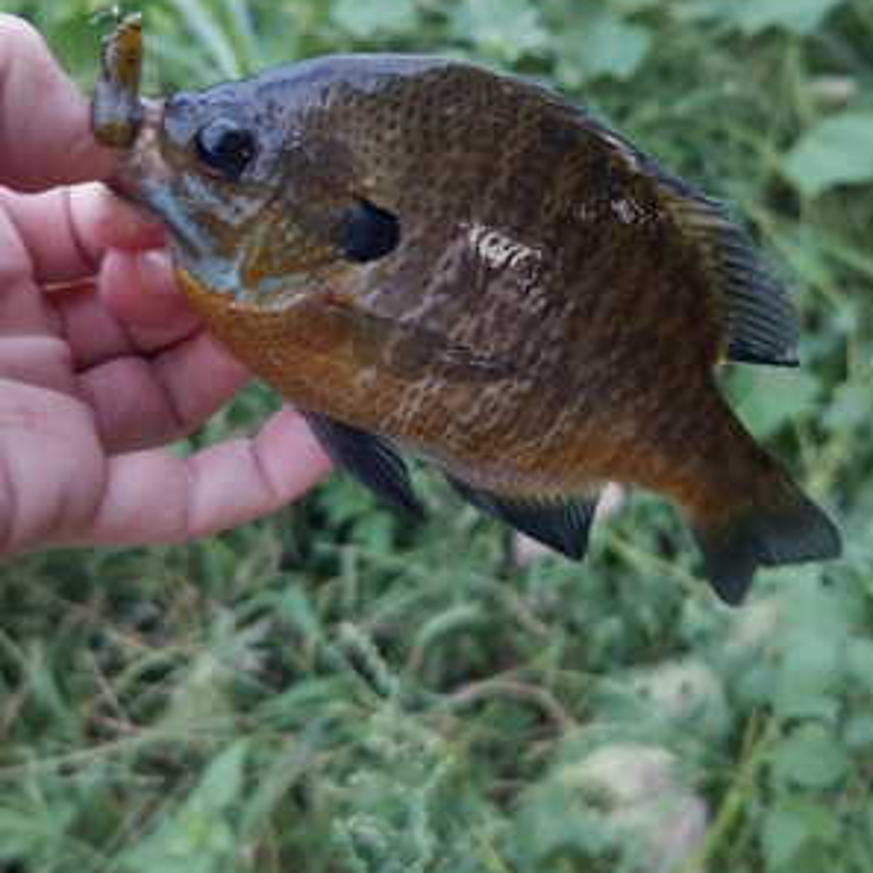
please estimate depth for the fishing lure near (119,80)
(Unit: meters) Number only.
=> 0.38
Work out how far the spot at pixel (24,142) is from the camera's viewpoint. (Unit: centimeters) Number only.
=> 44
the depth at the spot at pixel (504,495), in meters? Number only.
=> 0.41
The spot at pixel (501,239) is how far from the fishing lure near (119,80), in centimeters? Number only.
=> 9
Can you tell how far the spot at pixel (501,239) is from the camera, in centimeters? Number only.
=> 39
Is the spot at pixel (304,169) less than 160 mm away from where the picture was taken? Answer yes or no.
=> no
